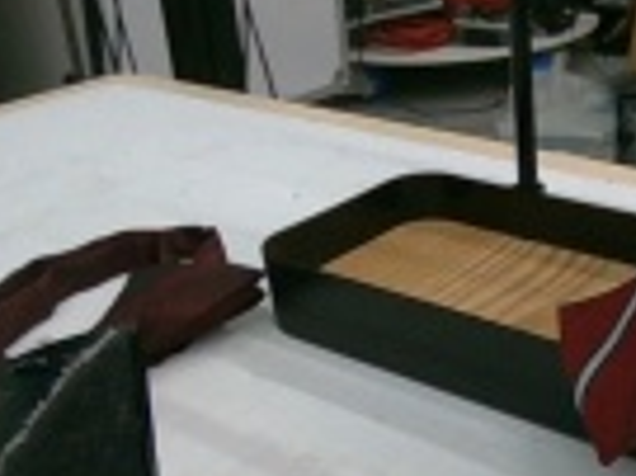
Prompt: Compute the depth of the point at <544, 303> in camera coordinates. [mm]
Response: 351 millimeters from the camera.

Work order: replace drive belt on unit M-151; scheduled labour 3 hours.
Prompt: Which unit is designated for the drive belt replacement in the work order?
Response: M-151

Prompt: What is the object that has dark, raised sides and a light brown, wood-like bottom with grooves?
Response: A tray

Prompt: What depth does the camera see the point at <233, 459> at (mm)?
Response: Maybe 303 millimeters.

Prompt: Along the camera's optical axis, how much farther is the point at <54, 63> than the point at <30, 124> (mm)?
Response: Around 1667 millimeters, I think.

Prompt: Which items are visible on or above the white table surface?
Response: A black tray, dark red fabric, dark grey fabric, and a red item with a grey stripe

Prompt: Which has the larger depth value, the point at <487, 101> or the tray @ <567, 351>?
Response: Probably the point at <487, 101>.

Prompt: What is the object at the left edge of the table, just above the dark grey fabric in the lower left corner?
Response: A folded dark red fabric item

